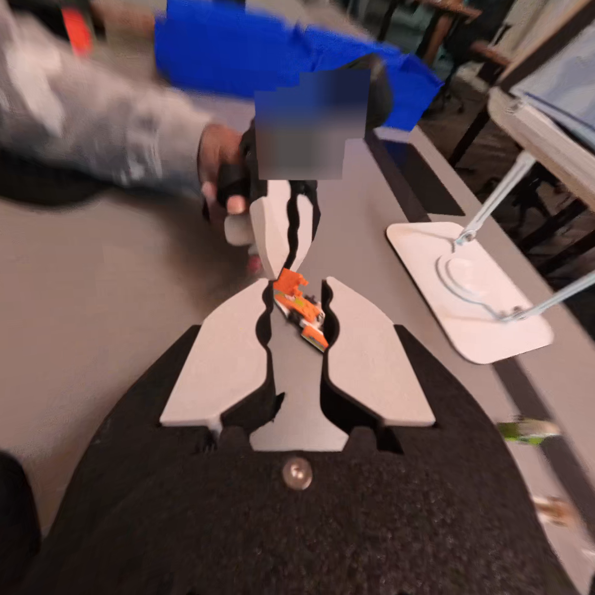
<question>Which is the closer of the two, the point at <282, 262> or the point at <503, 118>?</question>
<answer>The point at <282, 262>.</answer>
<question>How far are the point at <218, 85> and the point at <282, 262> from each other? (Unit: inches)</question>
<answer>~21.2 inches.</answer>
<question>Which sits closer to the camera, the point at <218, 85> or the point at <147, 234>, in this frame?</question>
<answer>The point at <147, 234>.</answer>
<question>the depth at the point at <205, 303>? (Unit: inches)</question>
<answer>~10.0 inches.</answer>
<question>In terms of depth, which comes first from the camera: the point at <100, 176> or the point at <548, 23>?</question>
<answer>The point at <100, 176>.</answer>
